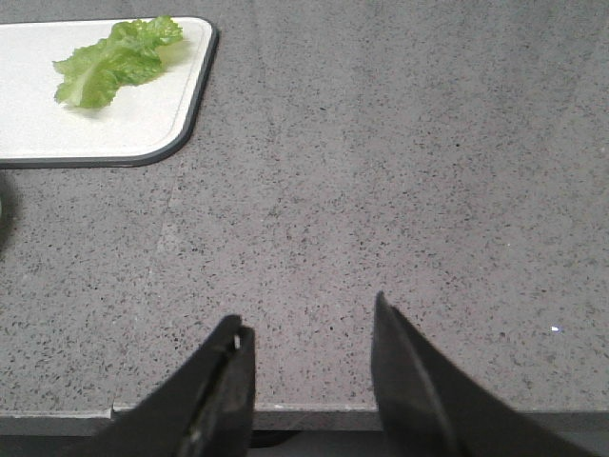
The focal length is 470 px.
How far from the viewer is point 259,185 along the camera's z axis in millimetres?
380

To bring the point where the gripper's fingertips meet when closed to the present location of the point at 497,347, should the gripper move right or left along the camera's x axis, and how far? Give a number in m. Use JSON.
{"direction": "right", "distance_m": 0.114}

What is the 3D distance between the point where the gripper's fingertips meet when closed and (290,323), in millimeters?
187

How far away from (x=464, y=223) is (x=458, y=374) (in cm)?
27.8

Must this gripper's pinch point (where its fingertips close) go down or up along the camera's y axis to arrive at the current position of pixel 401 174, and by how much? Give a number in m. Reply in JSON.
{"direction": "up", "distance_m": 0.066}

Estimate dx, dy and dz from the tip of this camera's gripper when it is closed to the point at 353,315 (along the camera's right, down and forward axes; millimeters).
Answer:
(30, 31, 185)

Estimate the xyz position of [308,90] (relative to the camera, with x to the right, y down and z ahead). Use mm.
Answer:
(7, -124, 460)

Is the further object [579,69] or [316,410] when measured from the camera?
[579,69]

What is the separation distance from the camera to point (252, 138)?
41.8cm

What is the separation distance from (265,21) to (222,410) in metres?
0.54

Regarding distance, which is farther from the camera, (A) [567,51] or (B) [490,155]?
(A) [567,51]

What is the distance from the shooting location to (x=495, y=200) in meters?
0.36

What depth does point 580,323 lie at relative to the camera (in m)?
0.29

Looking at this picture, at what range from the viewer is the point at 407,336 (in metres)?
0.10

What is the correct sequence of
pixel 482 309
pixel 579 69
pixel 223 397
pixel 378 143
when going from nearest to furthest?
pixel 223 397 → pixel 482 309 → pixel 378 143 → pixel 579 69

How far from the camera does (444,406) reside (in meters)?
0.07

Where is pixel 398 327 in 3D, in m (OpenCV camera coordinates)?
(0.020, 0.023, 0.099)

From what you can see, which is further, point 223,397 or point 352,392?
point 352,392

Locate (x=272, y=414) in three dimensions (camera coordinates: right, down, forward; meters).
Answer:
(-0.017, 0.113, 0.271)

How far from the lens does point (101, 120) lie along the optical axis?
43.7 centimetres

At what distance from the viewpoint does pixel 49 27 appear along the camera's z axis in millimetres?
558

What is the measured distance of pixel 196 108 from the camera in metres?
0.44

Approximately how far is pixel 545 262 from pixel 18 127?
458mm

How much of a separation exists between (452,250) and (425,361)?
0.26m

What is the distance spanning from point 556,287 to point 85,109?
0.42 metres

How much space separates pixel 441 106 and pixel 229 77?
0.695 ft

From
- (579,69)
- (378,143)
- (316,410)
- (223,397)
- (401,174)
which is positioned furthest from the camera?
(579,69)
